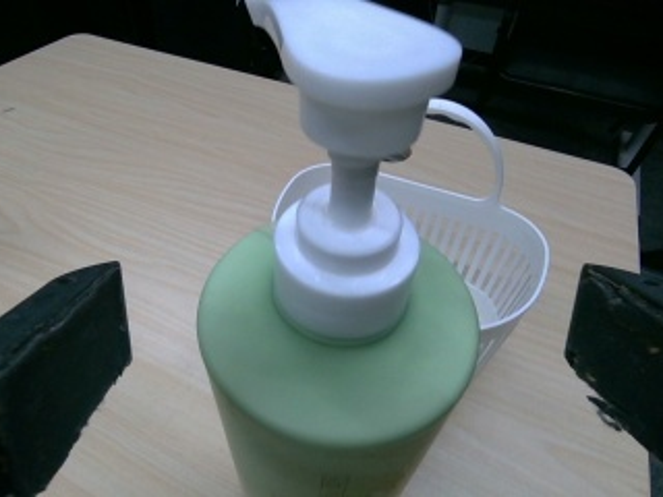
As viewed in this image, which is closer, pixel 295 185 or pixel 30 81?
pixel 295 185

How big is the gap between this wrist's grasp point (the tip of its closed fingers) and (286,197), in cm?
18.5

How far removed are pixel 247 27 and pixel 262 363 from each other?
176.9 centimetres

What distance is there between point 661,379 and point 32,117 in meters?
0.625

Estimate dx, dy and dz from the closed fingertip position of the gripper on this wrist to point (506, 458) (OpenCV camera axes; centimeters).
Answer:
(10.3, 12.1, 16.5)

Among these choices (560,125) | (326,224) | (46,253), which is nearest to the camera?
(326,224)

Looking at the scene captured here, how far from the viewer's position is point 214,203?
1.387ft

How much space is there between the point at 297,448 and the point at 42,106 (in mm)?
594

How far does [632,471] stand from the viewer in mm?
278

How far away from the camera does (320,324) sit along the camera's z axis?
0.103 m

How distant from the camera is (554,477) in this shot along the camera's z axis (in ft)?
0.893

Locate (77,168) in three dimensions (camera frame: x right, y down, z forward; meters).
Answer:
(-0.263, -0.082, 0.449)

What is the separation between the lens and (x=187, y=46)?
1.726m

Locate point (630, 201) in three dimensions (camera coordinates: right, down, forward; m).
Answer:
(0.297, -0.046, 0.463)

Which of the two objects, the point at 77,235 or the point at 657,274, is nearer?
the point at 77,235

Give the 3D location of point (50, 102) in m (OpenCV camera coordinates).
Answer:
(-0.350, -0.182, 0.538)

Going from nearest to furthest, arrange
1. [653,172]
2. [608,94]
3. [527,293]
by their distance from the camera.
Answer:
[527,293]
[608,94]
[653,172]

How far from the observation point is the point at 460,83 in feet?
6.291

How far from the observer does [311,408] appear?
0.329ft

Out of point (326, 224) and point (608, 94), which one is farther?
point (608, 94)

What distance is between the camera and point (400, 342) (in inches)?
4.35

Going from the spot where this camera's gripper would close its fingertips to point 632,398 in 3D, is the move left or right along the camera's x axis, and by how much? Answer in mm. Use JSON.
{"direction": "right", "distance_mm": 47}

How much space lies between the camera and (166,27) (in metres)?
1.683

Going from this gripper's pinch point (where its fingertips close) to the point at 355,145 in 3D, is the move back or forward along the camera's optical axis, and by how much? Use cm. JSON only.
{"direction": "back", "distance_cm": 3.5}

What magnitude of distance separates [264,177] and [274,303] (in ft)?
1.181

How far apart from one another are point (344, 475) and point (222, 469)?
181mm

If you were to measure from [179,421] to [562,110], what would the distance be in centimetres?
196.8
